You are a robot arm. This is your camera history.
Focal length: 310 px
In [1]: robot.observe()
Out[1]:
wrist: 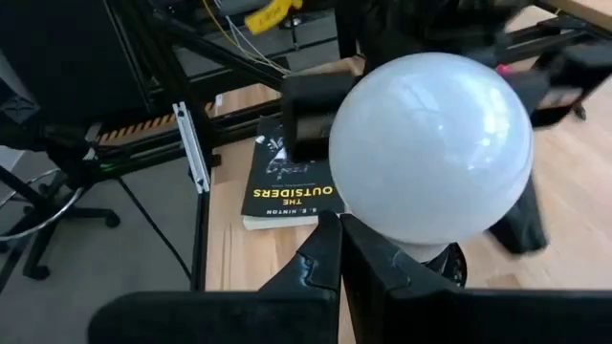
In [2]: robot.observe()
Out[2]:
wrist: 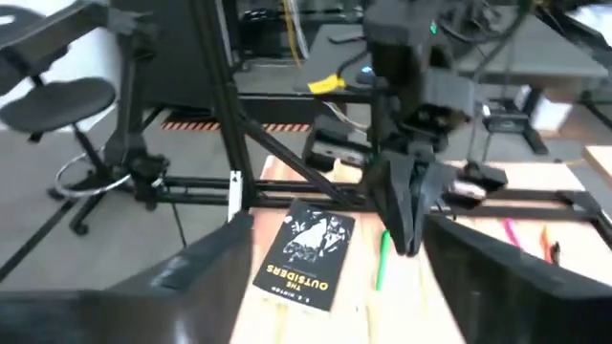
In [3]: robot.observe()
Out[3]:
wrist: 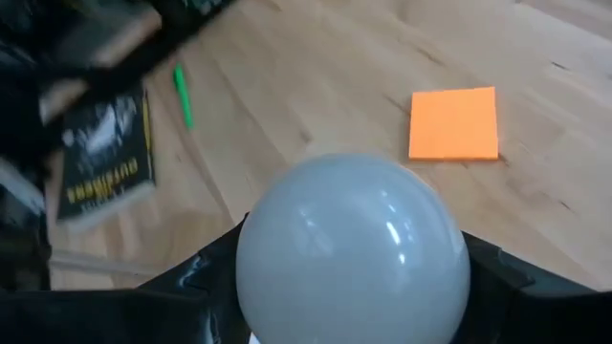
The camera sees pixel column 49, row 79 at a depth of 473 mm.
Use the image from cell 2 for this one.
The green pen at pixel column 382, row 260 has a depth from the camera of 580 mm.
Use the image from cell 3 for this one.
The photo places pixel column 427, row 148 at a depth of 294 mm.
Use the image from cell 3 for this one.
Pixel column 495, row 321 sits 63 mm from the camera.
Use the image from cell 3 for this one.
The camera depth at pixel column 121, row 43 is 615 mm.
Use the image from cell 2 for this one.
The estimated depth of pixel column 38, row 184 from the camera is 1975 mm.
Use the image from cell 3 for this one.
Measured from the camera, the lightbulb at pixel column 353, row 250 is 65 mm away.
